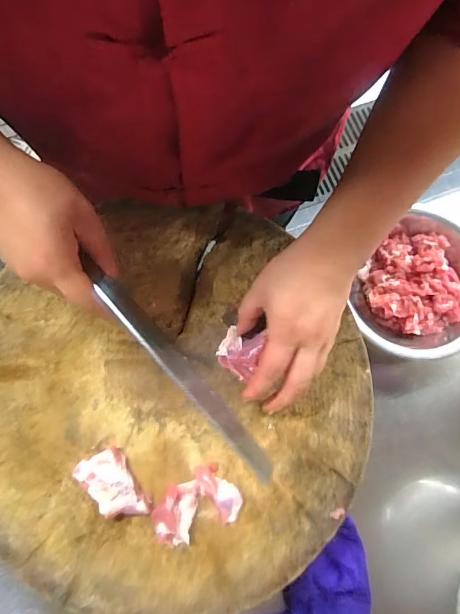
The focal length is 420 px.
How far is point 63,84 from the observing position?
256 millimetres

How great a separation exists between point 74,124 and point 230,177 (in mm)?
130

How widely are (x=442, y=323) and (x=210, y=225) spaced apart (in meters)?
0.28

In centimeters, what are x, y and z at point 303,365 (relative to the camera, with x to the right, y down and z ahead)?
(6.3, 5.0, 36.3)

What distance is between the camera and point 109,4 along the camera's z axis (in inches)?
8.14

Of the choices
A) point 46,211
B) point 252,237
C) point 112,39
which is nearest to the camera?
point 112,39

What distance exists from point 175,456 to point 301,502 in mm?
124

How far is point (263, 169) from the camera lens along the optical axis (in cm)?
35.8

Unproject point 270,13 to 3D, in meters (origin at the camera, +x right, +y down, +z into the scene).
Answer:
(0.022, -0.160, 0.223)

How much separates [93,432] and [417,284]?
1.248 ft

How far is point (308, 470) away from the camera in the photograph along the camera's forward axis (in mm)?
398

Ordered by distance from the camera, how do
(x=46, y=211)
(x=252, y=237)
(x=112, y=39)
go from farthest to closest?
(x=252, y=237) > (x=46, y=211) > (x=112, y=39)

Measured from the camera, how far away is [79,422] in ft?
1.34

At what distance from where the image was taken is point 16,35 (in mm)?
221

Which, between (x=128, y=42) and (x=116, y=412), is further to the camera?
(x=116, y=412)

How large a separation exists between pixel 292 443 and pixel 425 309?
0.21 m

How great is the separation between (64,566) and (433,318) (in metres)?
0.45

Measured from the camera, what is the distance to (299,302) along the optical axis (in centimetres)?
35.1

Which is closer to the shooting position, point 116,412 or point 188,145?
point 188,145

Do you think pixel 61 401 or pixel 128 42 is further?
pixel 61 401

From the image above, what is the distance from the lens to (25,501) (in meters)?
0.39

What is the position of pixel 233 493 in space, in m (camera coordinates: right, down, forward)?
(0.002, 0.173, 0.390)

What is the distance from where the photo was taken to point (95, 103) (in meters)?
0.27
